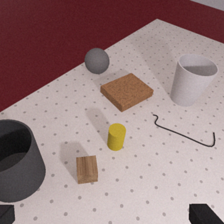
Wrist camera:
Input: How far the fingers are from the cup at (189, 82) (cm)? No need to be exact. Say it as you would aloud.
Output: Thirty-eight centimetres.
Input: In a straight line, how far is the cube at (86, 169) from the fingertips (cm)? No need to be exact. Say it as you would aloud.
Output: Twenty-one centimetres.
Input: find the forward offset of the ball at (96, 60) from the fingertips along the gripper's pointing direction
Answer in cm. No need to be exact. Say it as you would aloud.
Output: Forty centimetres.
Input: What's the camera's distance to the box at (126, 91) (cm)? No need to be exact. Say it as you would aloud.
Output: Forty-six centimetres.
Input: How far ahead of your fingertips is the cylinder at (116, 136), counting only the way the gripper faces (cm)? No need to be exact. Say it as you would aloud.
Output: Twenty-four centimetres.
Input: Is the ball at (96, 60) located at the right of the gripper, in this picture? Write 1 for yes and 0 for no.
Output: 0
